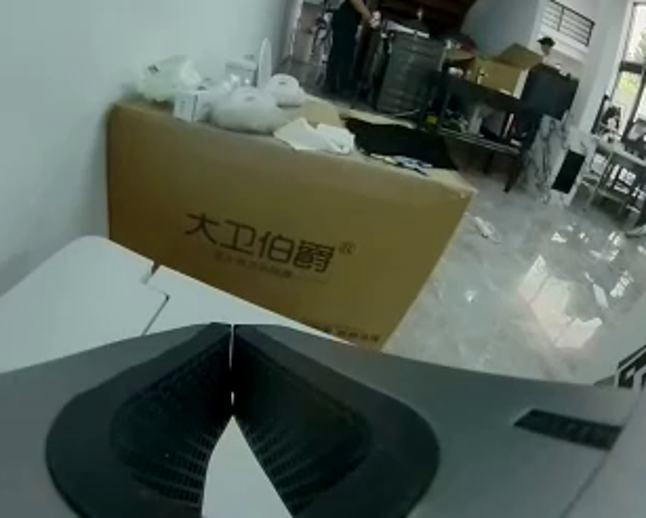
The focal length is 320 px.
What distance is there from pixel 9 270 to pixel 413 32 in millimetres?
3697

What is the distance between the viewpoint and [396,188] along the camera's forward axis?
648 millimetres

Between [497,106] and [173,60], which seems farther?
[497,106]

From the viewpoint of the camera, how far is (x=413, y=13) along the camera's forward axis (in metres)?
3.664

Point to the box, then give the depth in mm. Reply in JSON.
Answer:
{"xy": [276, 226], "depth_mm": 690}

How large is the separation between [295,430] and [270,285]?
70.9 cm

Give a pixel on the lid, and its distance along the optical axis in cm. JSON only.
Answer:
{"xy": [32, 308], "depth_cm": 31.3}

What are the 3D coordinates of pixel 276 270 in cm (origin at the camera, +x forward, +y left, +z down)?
(76.3, 10.7, 2.9)

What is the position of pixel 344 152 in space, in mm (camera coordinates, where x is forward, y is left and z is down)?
(641, -49, -214)

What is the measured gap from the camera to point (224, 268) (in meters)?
0.761

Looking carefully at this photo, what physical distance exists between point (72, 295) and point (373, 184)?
1.837 feet

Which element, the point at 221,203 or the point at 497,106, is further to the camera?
the point at 497,106

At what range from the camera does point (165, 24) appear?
63.0 centimetres

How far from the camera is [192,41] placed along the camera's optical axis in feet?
2.784

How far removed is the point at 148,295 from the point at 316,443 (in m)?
0.414

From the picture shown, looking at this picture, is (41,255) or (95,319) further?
(41,255)

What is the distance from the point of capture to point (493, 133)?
3.310 meters

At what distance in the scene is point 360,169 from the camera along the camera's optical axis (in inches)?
24.65

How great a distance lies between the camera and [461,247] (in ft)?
6.347
